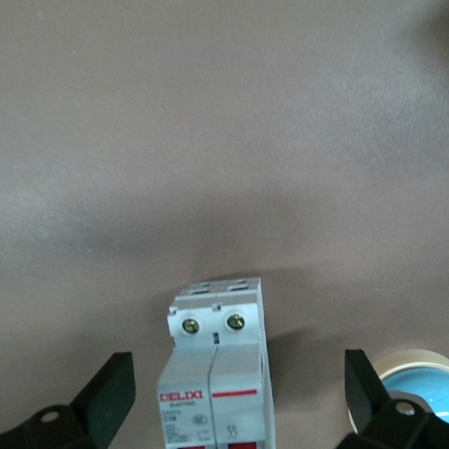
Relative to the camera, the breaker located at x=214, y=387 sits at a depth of five inches.
